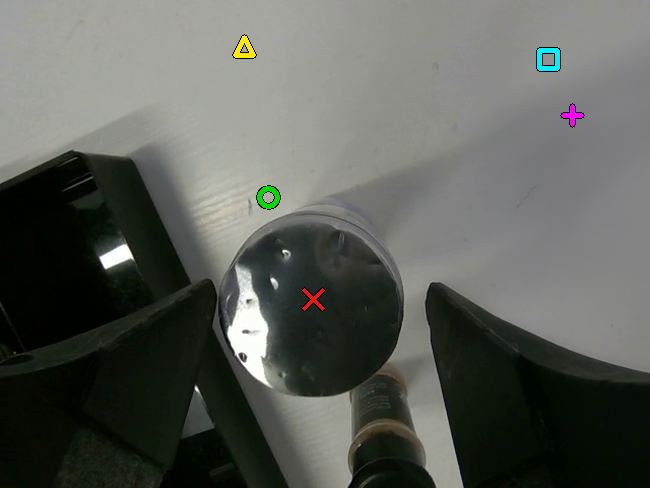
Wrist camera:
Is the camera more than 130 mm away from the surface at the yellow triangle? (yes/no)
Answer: Yes
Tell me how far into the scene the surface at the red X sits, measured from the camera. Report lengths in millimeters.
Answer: 118
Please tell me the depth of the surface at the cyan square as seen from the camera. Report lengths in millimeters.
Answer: 245
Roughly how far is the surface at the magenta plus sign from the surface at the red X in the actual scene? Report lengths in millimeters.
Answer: 226
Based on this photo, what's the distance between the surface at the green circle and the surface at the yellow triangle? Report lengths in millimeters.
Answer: 96
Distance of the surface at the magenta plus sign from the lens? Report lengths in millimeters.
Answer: 249
